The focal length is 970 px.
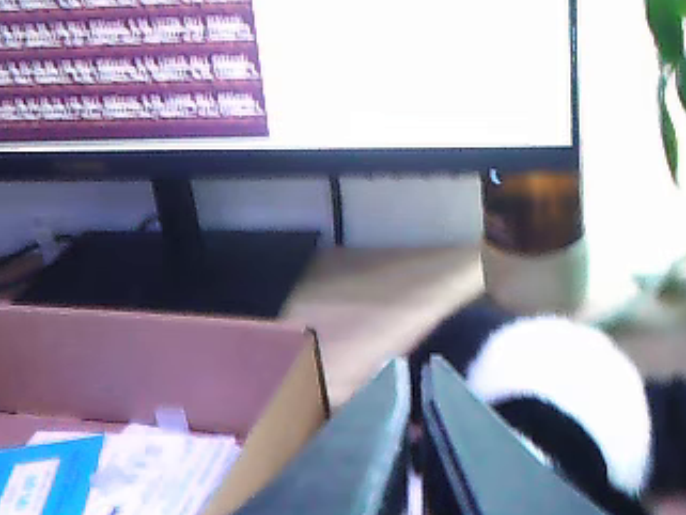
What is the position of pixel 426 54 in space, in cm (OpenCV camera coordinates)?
(4.2, -10.3, 48.2)

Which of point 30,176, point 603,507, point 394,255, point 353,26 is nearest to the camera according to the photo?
point 603,507

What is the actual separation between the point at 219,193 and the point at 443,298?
19.9 cm

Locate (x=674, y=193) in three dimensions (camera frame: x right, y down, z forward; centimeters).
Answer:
(20.8, -4.0, 59.9)

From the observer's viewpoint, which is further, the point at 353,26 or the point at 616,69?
the point at 616,69

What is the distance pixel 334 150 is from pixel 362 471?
1.391 feet

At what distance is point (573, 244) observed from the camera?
57.2 centimetres

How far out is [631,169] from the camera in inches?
24.37

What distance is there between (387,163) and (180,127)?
0.114 m

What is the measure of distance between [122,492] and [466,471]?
40.6cm

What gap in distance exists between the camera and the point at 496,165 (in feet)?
1.650

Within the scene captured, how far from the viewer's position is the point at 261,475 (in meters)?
0.410

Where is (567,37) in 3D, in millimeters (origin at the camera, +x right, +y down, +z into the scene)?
(110, -108, 465)

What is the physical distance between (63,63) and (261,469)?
0.251m

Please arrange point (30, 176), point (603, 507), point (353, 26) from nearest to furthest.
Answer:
point (603, 507) → point (353, 26) → point (30, 176)

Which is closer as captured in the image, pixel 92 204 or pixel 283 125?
pixel 283 125

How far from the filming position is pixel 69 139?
0.546 meters

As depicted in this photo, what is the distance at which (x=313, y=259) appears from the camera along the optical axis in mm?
675

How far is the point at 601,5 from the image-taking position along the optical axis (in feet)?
1.891

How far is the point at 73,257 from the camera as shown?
0.707 metres

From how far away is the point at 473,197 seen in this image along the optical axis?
2.204ft

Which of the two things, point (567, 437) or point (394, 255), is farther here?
point (394, 255)

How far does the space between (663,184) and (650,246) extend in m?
0.041
